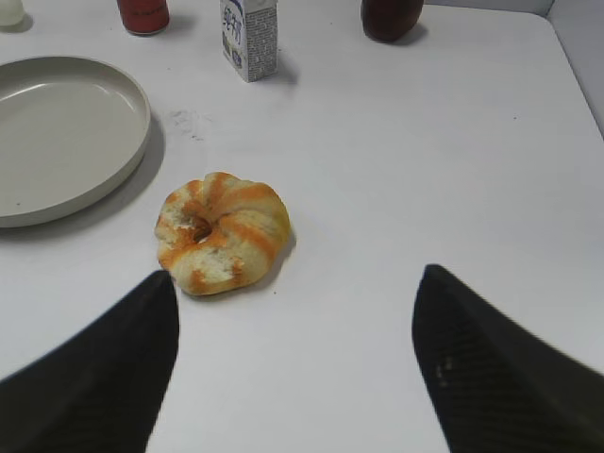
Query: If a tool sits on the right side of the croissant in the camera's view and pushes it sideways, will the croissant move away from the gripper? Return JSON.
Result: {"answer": "yes"}
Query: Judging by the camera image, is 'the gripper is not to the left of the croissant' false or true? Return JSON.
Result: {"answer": "true"}
